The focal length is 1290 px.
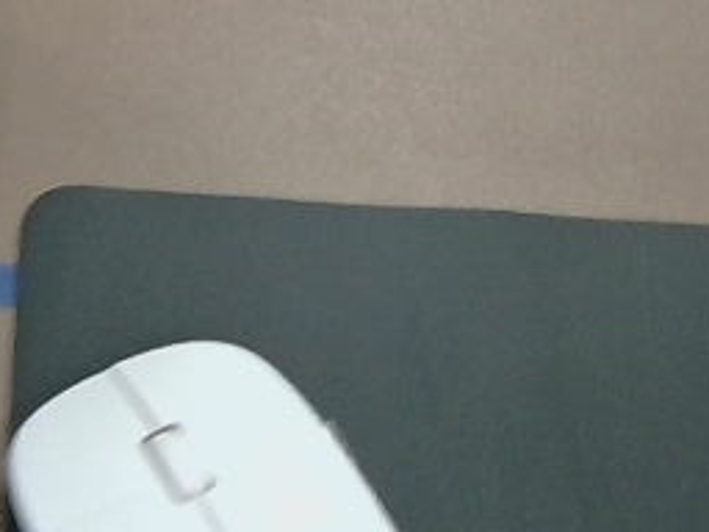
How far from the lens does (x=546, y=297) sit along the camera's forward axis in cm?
28.3

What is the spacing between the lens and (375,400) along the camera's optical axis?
0.866 ft

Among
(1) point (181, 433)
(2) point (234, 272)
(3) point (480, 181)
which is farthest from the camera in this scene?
(3) point (480, 181)

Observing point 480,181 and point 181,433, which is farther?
point 480,181

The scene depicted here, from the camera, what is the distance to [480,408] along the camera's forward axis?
0.879 ft

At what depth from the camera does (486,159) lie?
29.6 centimetres

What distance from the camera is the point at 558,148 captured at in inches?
11.87

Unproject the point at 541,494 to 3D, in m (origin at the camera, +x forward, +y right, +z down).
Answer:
(0.262, 0.038, 0.047)

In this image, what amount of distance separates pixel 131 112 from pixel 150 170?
0.015 m

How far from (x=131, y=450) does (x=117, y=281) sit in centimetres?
4.0

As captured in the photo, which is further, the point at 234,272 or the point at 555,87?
the point at 555,87

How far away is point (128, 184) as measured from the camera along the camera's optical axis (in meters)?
0.275

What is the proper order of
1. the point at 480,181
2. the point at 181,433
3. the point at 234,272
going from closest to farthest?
the point at 181,433
the point at 234,272
the point at 480,181

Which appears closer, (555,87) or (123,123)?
(123,123)

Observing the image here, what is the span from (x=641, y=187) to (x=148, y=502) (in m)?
0.139

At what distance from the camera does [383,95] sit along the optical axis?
0.298 meters

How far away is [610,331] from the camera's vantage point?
0.283 meters

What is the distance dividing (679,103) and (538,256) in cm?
6.0

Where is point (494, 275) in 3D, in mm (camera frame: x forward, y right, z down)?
(283, 31, 2)

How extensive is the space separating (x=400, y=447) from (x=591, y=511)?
0.136 ft

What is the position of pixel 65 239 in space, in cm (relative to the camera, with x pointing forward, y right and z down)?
(26.5, -6.0, -0.5)

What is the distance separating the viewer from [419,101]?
0.300 meters

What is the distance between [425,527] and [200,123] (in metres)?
0.101
